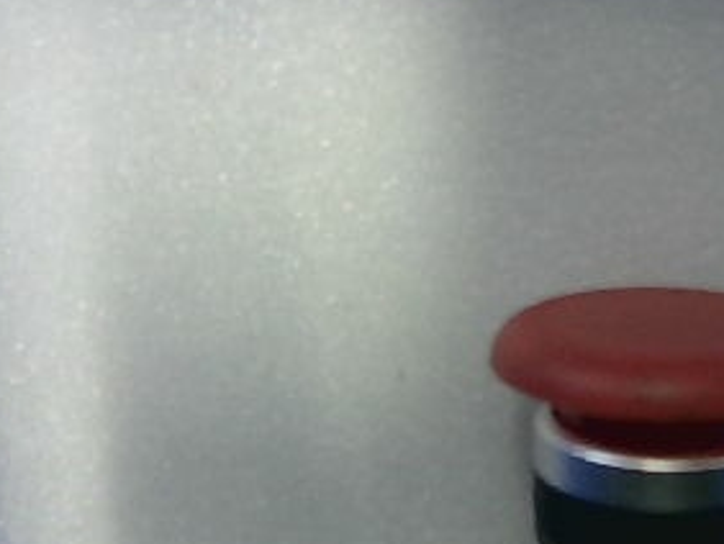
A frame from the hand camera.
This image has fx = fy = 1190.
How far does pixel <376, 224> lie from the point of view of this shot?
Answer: I'd estimate 0.16 m.
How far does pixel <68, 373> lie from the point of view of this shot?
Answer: I'd estimate 0.16 m.
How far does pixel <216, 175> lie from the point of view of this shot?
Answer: I'd estimate 0.16 m.
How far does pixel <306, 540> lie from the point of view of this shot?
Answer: I'd estimate 0.16 m.
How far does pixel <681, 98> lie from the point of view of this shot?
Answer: I'd estimate 0.15 m.
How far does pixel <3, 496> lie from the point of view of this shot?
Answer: I'd estimate 0.17 m.
